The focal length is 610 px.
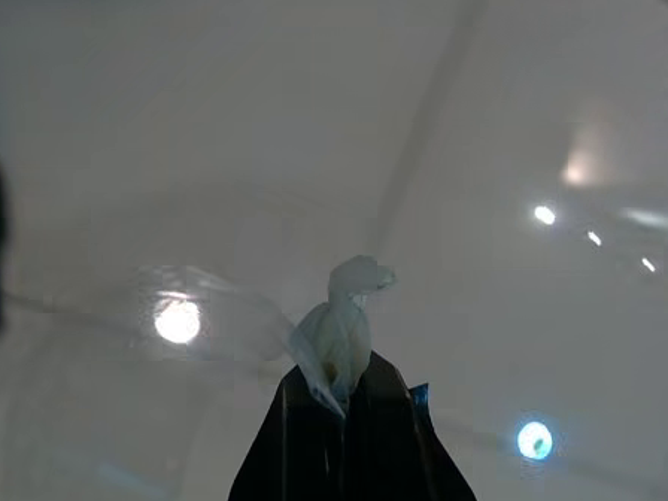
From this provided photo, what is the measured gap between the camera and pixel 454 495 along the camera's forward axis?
0.07 metres

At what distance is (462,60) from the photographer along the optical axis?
0.73 metres

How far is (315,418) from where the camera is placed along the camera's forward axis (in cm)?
8.3

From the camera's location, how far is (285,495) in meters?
0.07

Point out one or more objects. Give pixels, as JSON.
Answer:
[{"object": "clear plastic bag", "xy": [105, 437]}]

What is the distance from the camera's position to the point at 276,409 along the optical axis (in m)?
0.08

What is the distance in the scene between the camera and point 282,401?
0.08 meters

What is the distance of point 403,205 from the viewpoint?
0.71 meters
